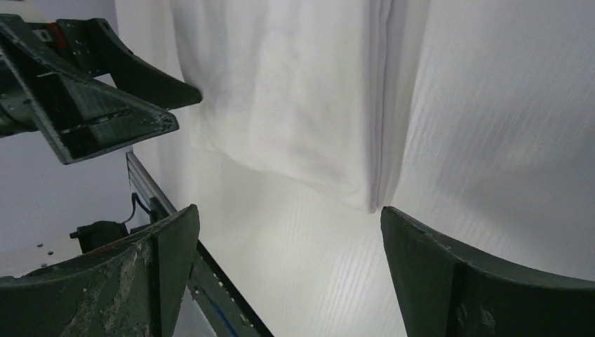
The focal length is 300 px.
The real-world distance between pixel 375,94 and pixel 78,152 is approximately 21.8 centimetres.
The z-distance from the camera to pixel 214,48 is 31.5 centimetres.
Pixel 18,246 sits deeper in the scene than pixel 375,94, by 51.4 centimetres.
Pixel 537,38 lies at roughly 11.9 centimetres from the camera.
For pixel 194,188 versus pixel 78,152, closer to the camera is pixel 78,152.
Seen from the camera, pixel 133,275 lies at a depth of 8.7 centimetres.
